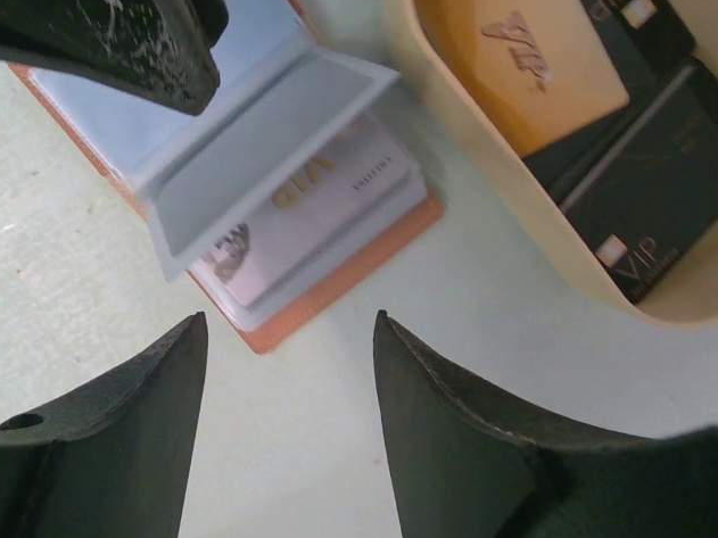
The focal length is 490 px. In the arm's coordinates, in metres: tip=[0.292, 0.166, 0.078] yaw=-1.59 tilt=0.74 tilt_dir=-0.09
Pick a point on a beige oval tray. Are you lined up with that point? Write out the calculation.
Beige oval tray: pixel (717, 280)
Going straight down, the gripper lands at: (280, 286)
Gap right in the picture ≈ 0.173 m
Gap up in the picture ≈ 0.006 m
Picture right, in the arm's axes = (cos(yaw), sin(yaw)) = (cos(-1.59), sin(-1.59)) = (-0.019, -1.000)
Picture up, in the arm's axes = (-sin(yaw), cos(yaw)) = (1.000, -0.019)
Move = gap right × picture right + gap up × picture up = 0.173 × (-0.019, -1.000) + 0.006 × (1.000, -0.019) = (0.003, -0.173) m
New position = tip + move = (0.292, 0.166) + (0.003, -0.173) = (0.295, -0.007) m
Length of the move = √(0.003² + (-0.173)²) = 0.173 m
Lined up (within 0.02 m)? 0.173 ≥ 0.02, so no
